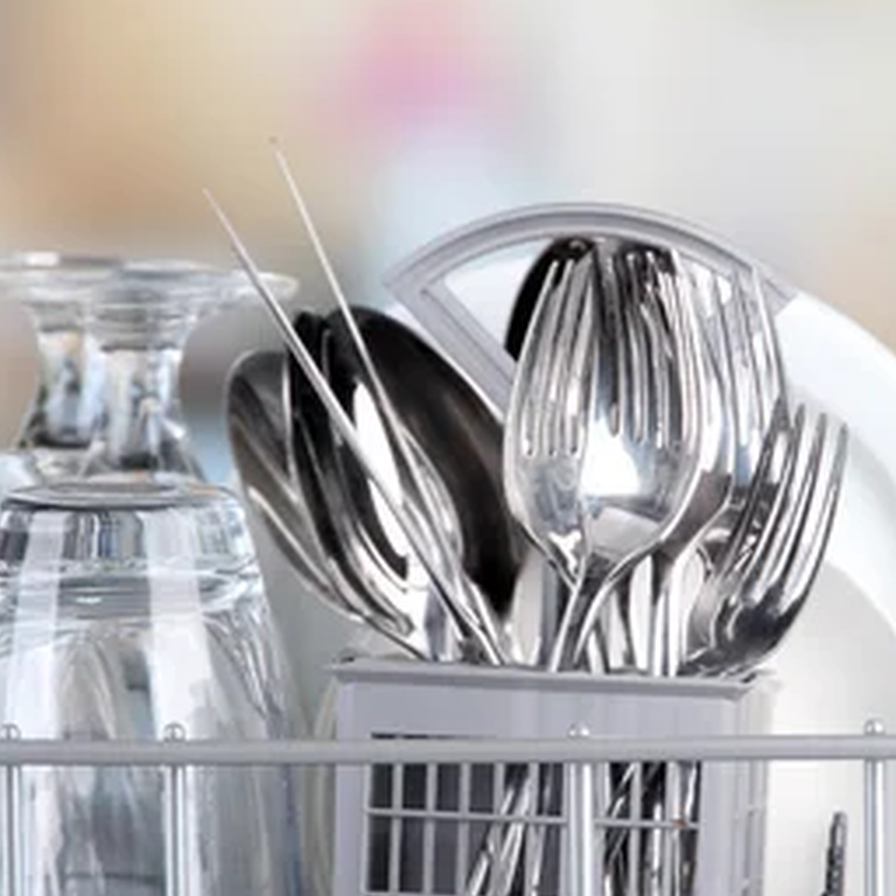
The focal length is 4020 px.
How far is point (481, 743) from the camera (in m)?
0.82
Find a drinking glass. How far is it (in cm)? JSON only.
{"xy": [110, 351], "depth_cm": 95.9}
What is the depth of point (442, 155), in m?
1.12
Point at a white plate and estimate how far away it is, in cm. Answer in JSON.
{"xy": [887, 554], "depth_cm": 101.5}
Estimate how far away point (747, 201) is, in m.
1.13
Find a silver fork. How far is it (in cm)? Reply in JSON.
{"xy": [593, 530], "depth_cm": 87.5}
